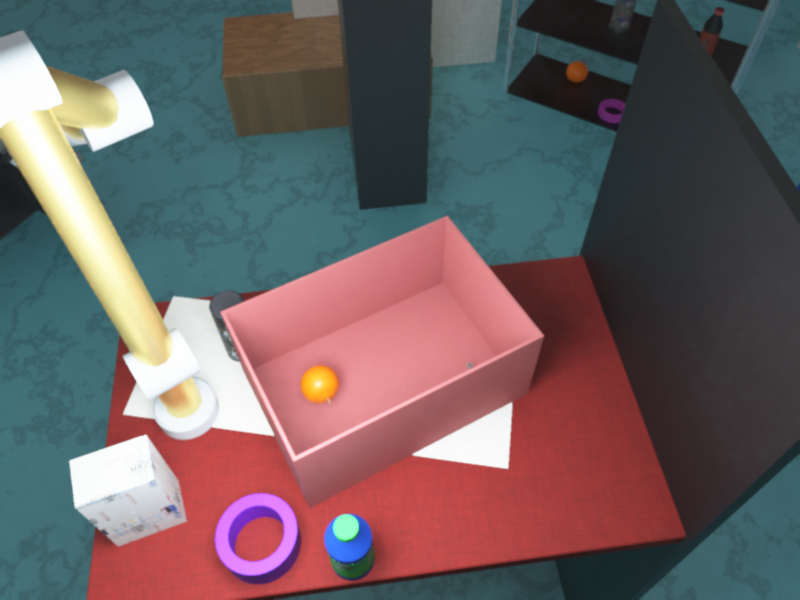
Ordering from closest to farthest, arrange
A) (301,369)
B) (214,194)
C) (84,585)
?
(301,369)
(84,585)
(214,194)

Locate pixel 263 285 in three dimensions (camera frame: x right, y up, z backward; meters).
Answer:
(-0.439, 0.047, -2.251)

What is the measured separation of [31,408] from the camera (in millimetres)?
2000

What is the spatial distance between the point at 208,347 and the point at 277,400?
6.39 inches

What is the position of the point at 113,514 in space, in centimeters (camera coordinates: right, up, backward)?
(-36.9, -27.6, -90.2)

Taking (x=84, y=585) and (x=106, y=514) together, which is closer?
(x=106, y=514)

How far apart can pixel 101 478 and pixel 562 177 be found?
2.021 m

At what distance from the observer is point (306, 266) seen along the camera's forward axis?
2295 millimetres

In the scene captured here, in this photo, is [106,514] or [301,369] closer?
[106,514]

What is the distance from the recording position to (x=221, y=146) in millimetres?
2641

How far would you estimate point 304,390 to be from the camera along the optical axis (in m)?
1.069

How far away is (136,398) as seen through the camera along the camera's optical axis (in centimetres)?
111.6

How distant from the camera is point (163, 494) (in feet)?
2.987

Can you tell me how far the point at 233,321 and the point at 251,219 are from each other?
1451mm

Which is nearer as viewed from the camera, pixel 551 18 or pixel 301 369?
pixel 301 369

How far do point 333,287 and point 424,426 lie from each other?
0.260 m

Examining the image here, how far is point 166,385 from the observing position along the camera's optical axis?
0.957 metres

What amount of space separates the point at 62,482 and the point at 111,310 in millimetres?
1238

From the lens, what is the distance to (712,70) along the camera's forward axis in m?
0.799

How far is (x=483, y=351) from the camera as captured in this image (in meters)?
1.157

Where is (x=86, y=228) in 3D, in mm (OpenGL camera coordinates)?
(-348, 79, -776)

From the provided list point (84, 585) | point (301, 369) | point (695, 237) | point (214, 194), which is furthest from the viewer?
point (214, 194)

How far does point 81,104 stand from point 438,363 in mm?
644
